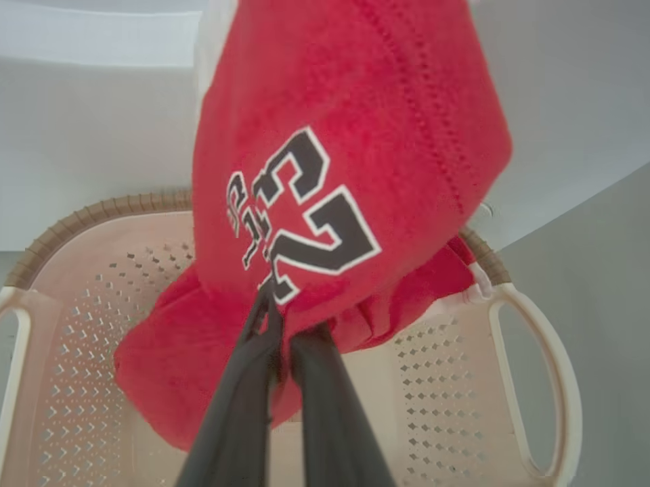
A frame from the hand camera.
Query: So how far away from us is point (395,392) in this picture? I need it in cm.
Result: Close to 25.6 centimetres.
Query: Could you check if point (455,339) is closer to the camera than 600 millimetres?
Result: yep
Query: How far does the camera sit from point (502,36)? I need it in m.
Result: Roughly 0.157 metres from the viewpoint.
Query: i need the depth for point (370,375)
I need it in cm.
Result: Around 28.7 centimetres.
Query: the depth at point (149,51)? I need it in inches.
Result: Close to 6.3 inches.
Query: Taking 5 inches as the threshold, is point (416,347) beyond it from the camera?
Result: yep
